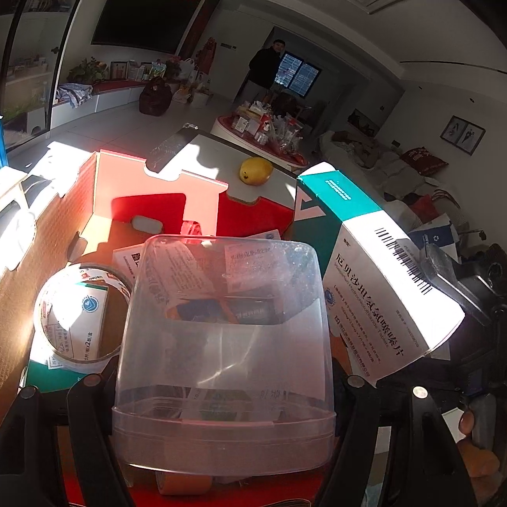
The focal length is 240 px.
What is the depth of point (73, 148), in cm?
118.7
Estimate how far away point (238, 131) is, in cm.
135.9
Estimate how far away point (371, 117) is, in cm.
344.0
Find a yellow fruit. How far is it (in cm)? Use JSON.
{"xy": [256, 169], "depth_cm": 43.9}
